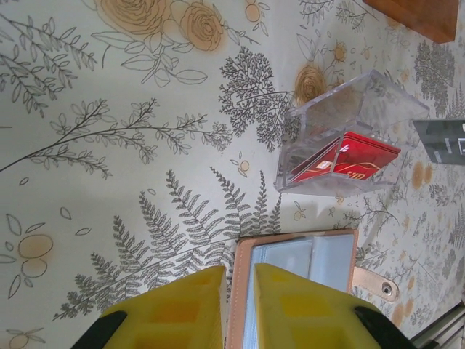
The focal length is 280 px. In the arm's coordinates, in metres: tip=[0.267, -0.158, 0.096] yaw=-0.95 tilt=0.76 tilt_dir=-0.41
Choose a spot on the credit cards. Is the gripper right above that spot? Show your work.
Credit cards: pixel (349, 162)
Going straight down, the gripper lands at: (145, 227)
Gap right in the picture ≈ 0.146 m
Gap up in the picture ≈ 0.031 m
Picture right, in the arm's axes = (cos(yaw), sin(yaw)) = (cos(-0.95), sin(-0.95)) = (0.582, -0.813)
Picture up, in the arm's axes = (-sin(yaw), cos(yaw)) = (0.813, 0.582)
Move = gap right × picture right + gap up × picture up = 0.146 × (0.582, -0.813) + 0.031 × (0.813, 0.582) = (0.110, -0.101) m
New position = tip + move = (0.267, -0.158) + (0.110, -0.101) = (0.377, -0.259) m
Length of the move = √(0.110² + (-0.101)²) = 0.149 m
Lined up (within 0.02 m)? 0.149 ≥ 0.02, so no
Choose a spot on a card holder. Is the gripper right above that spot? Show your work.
Card holder: pixel (305, 257)
Going straight down, the gripper lands at: (145, 227)
Gap right in the picture ≈ 0.127 m
Gap up in the picture ≈ -0.047 m
Picture right, in the arm's axes = (cos(yaw), sin(yaw)) = (cos(-0.95), sin(-0.95)) = (0.582, -0.813)
Picture up, in the arm's axes = (-sin(yaw), cos(yaw)) = (0.813, 0.582)
Move = gap right × picture right + gap up × picture up = 0.127 × (0.582, -0.813) + (-0.047) × (0.813, 0.582) = (0.036, -0.131) m
New position = tip + move = (0.267, -0.158) + (0.036, -0.131) = (0.303, -0.289) m
Length of the move = √(0.036² + (-0.131)²) = 0.136 m
Lined up (within 0.02 m)? 0.136 ≥ 0.02, so no
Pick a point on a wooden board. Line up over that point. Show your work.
Wooden board: pixel (429, 14)
Going straight down, the gripper lands at: (145, 227)
Gap right in the picture ≈ 0.329 m
Gap up in the picture ≈ 0.192 m
Picture right, in the arm's axes = (cos(yaw), sin(yaw)) = (cos(-0.95), sin(-0.95)) = (0.582, -0.813)
Picture up, in the arm's axes = (-sin(yaw), cos(yaw)) = (0.813, 0.582)
Move = gap right × picture right + gap up × picture up = 0.329 × (0.582, -0.813) + 0.192 × (0.813, 0.582) = (0.348, -0.156) m
New position = tip + move = (0.267, -0.158) + (0.348, -0.156) = (0.615, -0.314) m
Length of the move = √(0.348² + (-0.156)²) = 0.381 m
Lined up to begin with (within 0.02 m)? 0.381 ≥ 0.02, so no
